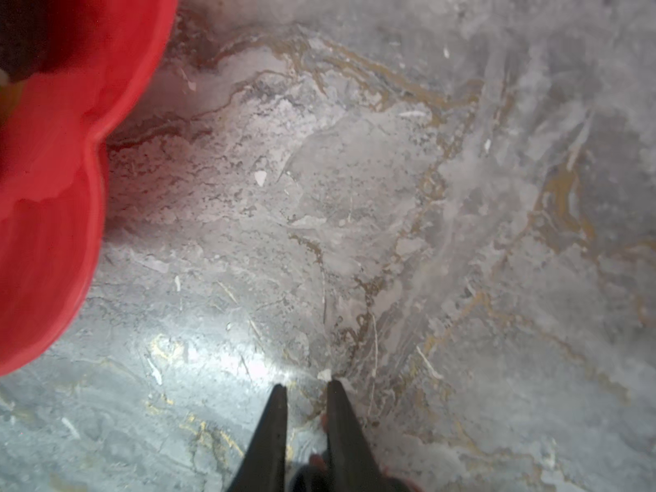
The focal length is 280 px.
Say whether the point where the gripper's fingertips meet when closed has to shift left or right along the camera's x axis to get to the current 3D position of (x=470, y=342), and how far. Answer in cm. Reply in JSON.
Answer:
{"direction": "right", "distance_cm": 7.0}

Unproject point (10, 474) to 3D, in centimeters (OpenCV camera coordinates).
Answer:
(-16.5, 11.2, 13.0)

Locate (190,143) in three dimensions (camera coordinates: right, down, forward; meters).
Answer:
(-0.060, -0.041, 0.113)

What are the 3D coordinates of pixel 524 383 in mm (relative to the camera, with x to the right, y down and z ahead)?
(82, 54, 125)

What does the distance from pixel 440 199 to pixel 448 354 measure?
0.062 m

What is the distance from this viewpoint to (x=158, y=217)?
11.6 centimetres

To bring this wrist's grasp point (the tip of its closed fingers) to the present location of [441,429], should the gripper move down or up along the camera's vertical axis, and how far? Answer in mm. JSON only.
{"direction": "down", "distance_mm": 27}

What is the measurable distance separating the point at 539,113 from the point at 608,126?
0.025 metres

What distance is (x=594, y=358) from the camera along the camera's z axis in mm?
124

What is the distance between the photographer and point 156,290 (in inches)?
4.71

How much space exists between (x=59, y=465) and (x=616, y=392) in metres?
0.258

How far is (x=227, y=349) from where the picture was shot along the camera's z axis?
0.123m

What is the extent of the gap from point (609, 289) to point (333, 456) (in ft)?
0.406

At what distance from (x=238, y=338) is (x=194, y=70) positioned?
0.110 metres

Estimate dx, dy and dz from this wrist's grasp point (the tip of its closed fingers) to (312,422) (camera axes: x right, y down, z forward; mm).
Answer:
(2, 27, 32)

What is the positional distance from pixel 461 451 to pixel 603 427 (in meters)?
0.058

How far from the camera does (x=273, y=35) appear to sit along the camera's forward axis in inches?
4.29

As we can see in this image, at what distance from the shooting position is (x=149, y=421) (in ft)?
0.415

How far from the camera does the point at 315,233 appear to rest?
11.8 cm

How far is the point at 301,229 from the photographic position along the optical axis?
0.117m

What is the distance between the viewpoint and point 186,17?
0.108 meters

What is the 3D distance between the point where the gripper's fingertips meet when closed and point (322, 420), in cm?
4.1
